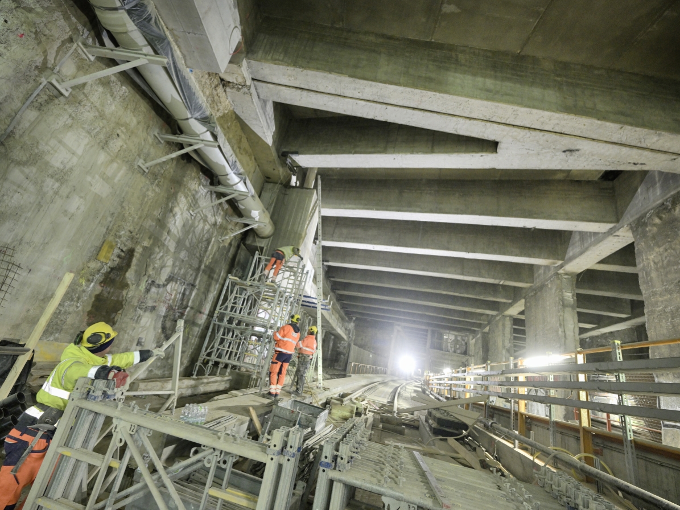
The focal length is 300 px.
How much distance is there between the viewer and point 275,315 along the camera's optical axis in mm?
7836

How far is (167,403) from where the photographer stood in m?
3.77

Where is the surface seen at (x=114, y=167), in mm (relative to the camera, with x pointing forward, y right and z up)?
(4613, -3519, 1355)

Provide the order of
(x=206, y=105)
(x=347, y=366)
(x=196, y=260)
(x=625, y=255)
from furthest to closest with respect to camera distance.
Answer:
(x=347, y=366)
(x=625, y=255)
(x=196, y=260)
(x=206, y=105)

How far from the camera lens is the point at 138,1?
351cm

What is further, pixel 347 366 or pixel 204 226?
pixel 347 366

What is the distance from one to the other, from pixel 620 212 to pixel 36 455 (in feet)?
34.7

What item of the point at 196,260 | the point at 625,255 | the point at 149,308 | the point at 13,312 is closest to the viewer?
the point at 13,312

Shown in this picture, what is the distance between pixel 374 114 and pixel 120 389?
18.4 feet

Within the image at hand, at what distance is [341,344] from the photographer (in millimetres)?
26141

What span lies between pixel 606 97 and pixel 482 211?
3.49m

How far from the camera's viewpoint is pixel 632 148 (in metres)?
5.09

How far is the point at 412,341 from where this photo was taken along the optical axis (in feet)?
131

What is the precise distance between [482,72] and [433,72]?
0.81m

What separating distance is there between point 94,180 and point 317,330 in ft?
20.7

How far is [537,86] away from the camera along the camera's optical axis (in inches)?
194

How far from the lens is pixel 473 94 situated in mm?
4862

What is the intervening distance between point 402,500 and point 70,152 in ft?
17.6

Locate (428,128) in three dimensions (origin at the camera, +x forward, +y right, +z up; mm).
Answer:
(5661, 1644, 2367)

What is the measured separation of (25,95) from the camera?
3.34 m

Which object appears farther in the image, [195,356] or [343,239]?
[343,239]

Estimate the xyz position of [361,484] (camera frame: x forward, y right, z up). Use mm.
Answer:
(2086, 147, -1589)

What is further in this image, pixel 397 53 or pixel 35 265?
pixel 397 53
